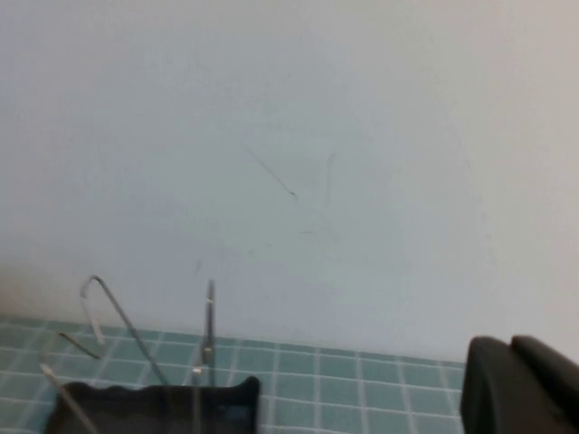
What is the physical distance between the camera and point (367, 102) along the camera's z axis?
1.745ft

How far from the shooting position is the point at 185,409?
55.6 centimetres

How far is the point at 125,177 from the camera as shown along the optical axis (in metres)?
0.593

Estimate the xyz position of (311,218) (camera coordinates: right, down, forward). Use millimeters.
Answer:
(26, -12, 591)

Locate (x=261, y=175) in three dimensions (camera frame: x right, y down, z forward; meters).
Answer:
(-0.027, -0.056, 0.575)

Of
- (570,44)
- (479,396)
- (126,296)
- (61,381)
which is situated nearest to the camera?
(479,396)

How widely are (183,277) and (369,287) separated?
21.6 centimetres

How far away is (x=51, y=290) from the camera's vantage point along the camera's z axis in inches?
26.35

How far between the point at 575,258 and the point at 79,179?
538 mm

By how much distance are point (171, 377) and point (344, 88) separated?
14.00 inches

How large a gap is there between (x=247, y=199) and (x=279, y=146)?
0.227 feet

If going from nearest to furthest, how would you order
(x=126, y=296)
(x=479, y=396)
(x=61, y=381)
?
(x=479, y=396) < (x=61, y=381) < (x=126, y=296)

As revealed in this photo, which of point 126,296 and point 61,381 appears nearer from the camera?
point 61,381

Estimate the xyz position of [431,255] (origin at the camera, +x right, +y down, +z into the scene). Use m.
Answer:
(0.157, 0.029, 0.600)

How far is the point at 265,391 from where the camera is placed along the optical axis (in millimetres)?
586

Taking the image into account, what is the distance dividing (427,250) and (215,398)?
0.273 meters

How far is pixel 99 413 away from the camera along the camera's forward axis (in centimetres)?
54.5

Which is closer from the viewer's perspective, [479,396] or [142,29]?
[479,396]

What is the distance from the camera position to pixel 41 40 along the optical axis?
0.534m

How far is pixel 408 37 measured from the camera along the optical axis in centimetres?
50.2

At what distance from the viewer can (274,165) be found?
568 mm

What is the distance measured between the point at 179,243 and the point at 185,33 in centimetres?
22.8
